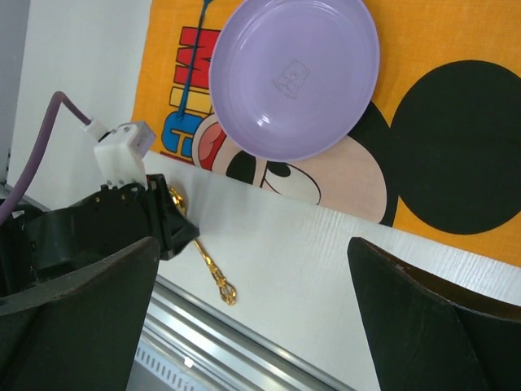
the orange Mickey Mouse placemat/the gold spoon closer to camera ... the orange Mickey Mouse placemat
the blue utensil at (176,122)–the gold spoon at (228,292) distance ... 24.8 cm
